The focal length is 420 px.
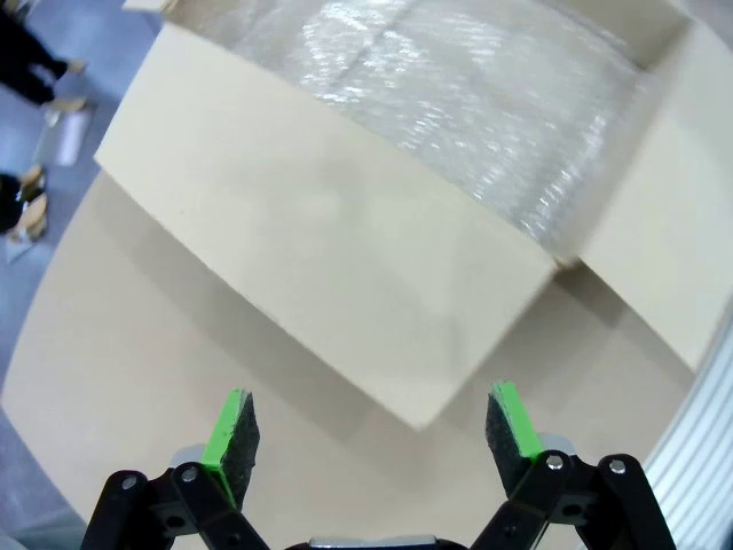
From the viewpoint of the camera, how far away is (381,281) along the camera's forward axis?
0.769 ft

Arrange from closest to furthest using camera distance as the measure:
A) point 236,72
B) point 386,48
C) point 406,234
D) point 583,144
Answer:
1. point 406,234
2. point 236,72
3. point 583,144
4. point 386,48

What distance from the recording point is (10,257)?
1.40m

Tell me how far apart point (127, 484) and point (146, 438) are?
12.24 inches

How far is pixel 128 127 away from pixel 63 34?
231.5cm

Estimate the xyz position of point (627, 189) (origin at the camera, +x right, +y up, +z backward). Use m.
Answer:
(0.147, 0.052, -0.199)

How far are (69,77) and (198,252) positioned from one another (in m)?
2.07

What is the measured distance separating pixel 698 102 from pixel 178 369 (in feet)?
1.52

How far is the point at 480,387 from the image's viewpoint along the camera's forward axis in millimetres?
305

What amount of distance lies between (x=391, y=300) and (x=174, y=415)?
0.787ft

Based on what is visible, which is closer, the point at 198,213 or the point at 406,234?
the point at 406,234

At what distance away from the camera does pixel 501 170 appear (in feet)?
1.00

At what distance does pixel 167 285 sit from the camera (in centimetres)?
34.7

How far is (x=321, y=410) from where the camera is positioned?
0.32 meters

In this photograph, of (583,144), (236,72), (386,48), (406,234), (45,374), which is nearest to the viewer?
(406,234)

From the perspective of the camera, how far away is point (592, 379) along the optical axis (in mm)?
293

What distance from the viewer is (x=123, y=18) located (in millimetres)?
1486

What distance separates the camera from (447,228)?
22.4 cm

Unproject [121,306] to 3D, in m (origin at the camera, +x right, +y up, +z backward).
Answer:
(-0.235, -0.024, -0.352)

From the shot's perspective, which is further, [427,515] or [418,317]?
[427,515]

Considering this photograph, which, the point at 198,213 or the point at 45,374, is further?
the point at 45,374

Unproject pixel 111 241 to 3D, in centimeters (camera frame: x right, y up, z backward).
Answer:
(-25.4, 4.0, -36.0)

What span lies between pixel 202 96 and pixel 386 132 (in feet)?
0.48
